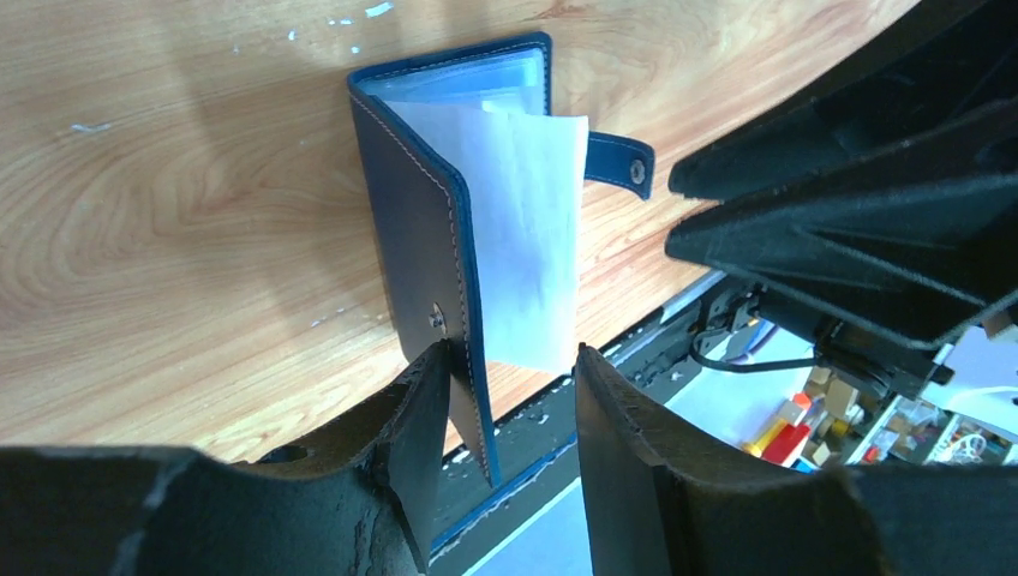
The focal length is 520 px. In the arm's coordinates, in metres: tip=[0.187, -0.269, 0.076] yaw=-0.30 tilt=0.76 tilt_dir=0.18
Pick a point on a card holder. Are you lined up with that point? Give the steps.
Card holder: pixel (478, 165)
Where the gripper would land if lowered straight down: (481, 329)
Offset right in the picture ~ 0.007 m
Offset up in the picture ~ 0.047 m
Picture right, in the arm's axes = (cos(yaw), sin(yaw)) = (cos(-0.30), sin(-0.30)) = (0.955, -0.296)
Picture up, in the arm's axes = (-sin(yaw), cos(yaw)) = (0.296, 0.955)
Move = offset right * picture right + offset up * picture up = 0.007 * (0.955, -0.296) + 0.047 * (0.296, 0.955) = (0.021, 0.043) m
Goal = tip + move = (0.187, -0.269) + (0.021, 0.043) = (0.208, -0.226) m
Distance to move = sqrt(0.021**2 + 0.043**2) = 0.048 m
Lined up (within 0.02 m)? 0.048 >= 0.02, so no
